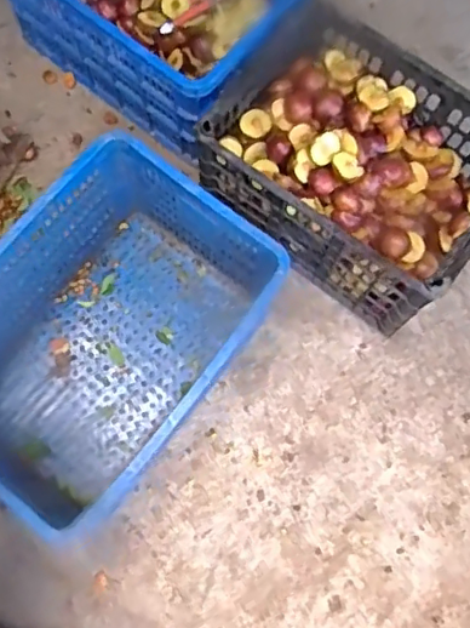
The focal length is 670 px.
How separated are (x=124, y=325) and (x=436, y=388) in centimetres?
62.8

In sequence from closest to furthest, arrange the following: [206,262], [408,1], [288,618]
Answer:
[288,618] < [206,262] < [408,1]

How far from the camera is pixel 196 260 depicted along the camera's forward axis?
53.69 inches

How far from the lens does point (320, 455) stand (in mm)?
1300

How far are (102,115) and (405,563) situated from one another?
3.633ft

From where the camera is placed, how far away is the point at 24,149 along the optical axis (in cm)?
143.7

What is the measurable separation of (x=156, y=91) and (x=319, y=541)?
891 mm

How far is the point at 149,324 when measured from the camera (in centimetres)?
132.1

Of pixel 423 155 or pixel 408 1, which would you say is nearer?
pixel 423 155

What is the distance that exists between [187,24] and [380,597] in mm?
1156

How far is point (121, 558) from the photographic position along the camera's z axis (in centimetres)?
124.4

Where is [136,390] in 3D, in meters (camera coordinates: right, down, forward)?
(-0.190, 0.148, 1.294)

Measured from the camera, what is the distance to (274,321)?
1.36 m

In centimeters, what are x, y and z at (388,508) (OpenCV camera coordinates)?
(28.8, 36.5, 128.0)

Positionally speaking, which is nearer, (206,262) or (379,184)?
(379,184)

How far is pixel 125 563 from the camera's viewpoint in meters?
1.24

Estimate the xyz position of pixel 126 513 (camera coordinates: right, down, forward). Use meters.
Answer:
(-0.201, 0.369, 1.247)

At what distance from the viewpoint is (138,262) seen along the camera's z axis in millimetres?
1355

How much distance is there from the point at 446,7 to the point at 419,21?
8.6 cm

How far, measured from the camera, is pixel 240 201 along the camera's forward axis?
129.7cm

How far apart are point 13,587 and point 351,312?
0.83 m

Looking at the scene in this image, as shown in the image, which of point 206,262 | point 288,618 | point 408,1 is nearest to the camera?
point 288,618
